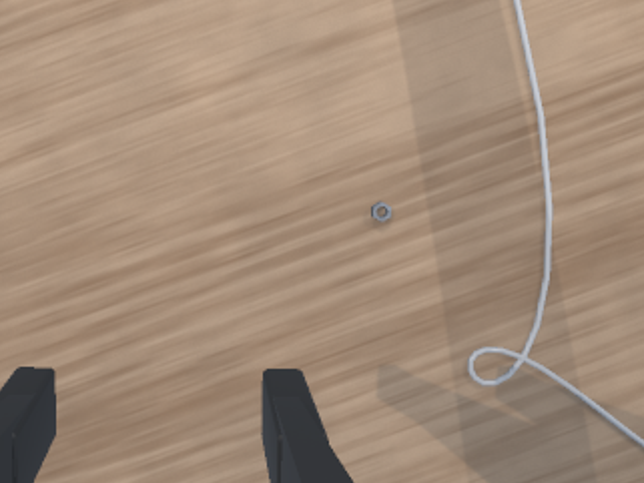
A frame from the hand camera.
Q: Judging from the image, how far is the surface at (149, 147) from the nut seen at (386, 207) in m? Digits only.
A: 0.135
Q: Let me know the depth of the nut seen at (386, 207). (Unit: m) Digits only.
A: 0.367
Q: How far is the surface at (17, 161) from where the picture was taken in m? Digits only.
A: 0.325
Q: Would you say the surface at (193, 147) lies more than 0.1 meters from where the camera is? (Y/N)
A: Y
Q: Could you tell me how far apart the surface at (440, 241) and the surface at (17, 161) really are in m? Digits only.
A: 0.241
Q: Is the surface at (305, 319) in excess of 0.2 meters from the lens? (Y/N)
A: Y
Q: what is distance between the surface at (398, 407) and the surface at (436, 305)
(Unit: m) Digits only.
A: 0.063
